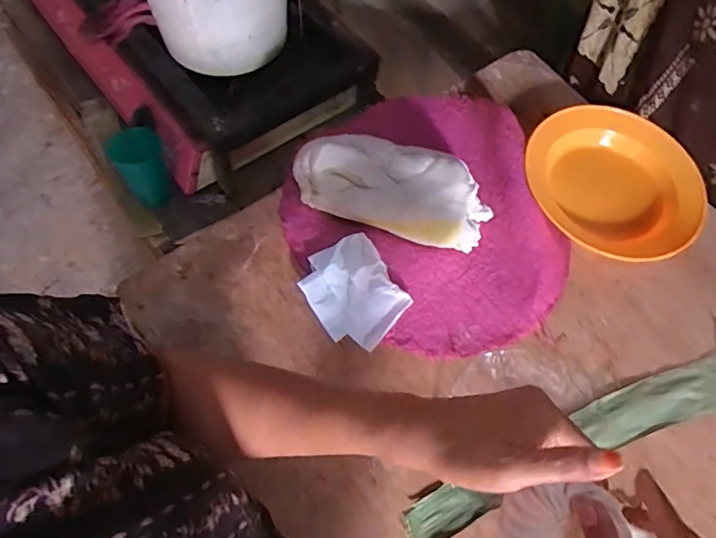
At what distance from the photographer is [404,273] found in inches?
23.67

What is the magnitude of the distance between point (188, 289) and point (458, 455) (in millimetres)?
371

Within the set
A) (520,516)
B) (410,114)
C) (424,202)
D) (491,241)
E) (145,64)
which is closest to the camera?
(520,516)

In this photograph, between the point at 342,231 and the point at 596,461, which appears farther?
the point at 342,231

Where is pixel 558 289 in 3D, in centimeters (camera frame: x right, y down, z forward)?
(22.7, 2.3, 60.2)

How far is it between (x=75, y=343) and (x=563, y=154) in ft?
1.966

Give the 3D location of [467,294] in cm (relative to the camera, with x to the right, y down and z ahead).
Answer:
(12.4, 2.9, 60.3)

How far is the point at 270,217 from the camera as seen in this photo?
62.8 cm

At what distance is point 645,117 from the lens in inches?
27.50

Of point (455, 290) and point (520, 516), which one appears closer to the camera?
point (520, 516)

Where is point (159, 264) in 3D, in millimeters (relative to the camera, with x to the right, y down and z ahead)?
(-219, -5, 585)

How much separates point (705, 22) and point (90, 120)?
0.950m

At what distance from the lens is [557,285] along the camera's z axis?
0.603m

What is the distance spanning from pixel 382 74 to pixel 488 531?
101.5 centimetres

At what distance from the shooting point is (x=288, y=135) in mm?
916

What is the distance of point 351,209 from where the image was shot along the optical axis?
0.571 meters

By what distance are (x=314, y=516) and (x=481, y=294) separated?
0.958 ft

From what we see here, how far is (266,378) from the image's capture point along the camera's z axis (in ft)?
1.277

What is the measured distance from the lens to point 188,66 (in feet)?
2.603

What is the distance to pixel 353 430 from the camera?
13.92 inches

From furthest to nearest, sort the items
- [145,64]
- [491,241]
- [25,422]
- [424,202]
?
[145,64] → [491,241] → [424,202] → [25,422]

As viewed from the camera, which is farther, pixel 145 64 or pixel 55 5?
pixel 55 5

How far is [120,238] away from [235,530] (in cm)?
158.7
